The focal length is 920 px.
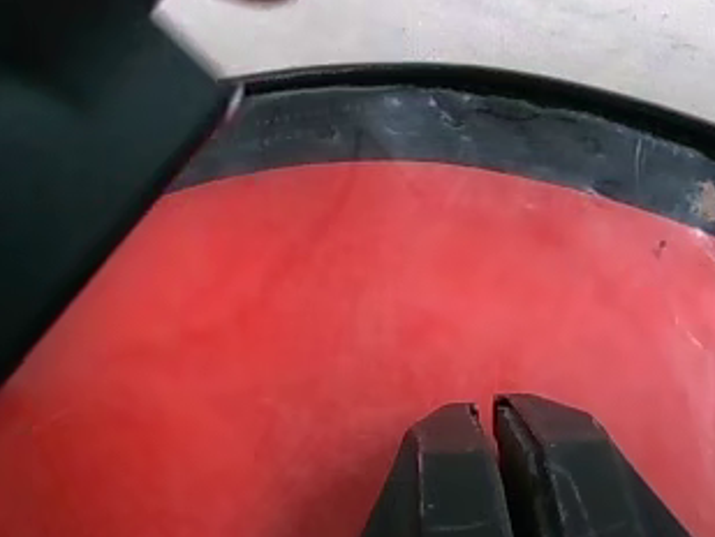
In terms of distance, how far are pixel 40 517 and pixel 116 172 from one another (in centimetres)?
4.6

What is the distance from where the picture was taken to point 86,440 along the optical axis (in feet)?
0.360

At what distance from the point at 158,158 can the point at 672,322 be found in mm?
77

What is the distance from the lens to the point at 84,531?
10.2 cm

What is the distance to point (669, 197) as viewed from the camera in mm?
138

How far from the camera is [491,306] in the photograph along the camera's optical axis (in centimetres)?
12.7

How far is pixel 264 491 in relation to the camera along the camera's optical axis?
107 mm

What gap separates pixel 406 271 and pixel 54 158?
2.49 inches

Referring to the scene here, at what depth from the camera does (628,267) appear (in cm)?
13.1

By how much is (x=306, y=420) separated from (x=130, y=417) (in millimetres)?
21

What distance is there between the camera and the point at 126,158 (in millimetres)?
79

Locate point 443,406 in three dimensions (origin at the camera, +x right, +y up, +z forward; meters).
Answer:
(0.010, -0.016, 0.105)

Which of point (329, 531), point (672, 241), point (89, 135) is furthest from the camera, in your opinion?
point (672, 241)

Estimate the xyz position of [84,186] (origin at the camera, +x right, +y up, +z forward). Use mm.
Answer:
(-22, 7, 77)

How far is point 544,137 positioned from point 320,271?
0.144 feet

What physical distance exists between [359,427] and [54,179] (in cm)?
5.2

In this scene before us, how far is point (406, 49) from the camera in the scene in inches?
8.26

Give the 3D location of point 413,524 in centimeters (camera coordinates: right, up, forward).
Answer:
(0.4, -2.1, 7.3)

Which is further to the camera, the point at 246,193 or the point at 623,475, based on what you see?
the point at 246,193

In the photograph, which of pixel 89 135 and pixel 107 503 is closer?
pixel 89 135

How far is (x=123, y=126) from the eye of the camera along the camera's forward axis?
78 millimetres

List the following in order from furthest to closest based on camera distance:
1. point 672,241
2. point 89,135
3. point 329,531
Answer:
point 672,241, point 329,531, point 89,135

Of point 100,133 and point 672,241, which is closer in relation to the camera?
point 100,133
